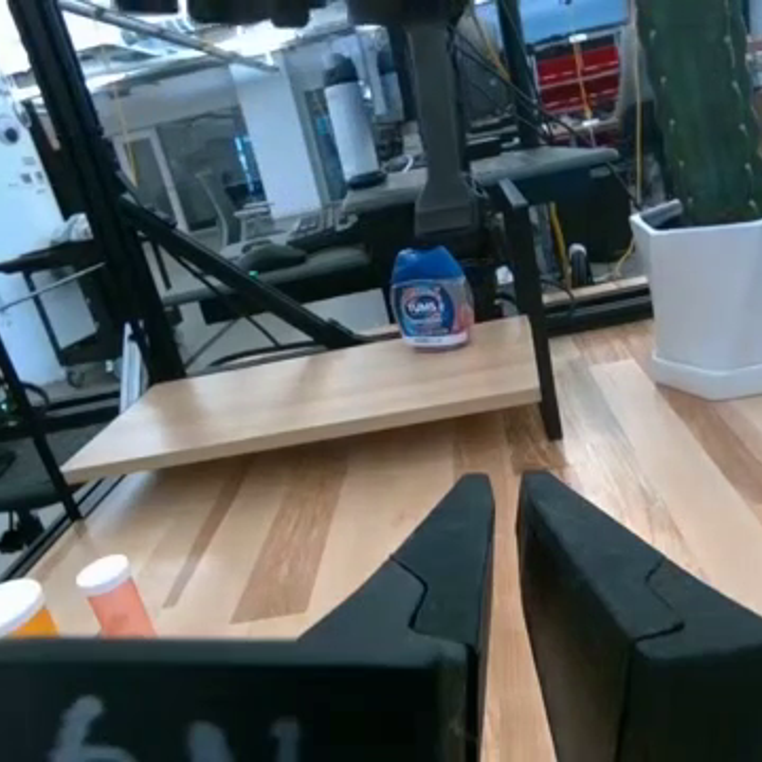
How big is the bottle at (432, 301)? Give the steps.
Physical size ~ 9.8 cm
Opposite edges: (432, 248), (432, 348)
Apparent size = 348 - 248 = 100 px
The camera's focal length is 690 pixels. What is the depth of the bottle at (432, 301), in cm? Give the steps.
Distance from the camera = focal length * physical size / apparent size = 690 * 9.8 / 100 = 67.6 cm
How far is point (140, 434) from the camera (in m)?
0.630
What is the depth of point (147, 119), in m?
3.561
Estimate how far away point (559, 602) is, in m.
0.074
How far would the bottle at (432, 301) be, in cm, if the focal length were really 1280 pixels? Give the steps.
Distance from the camera = focal length * physical size / apparent size = 1280 * 9.8 / 100 = 125.4 cm
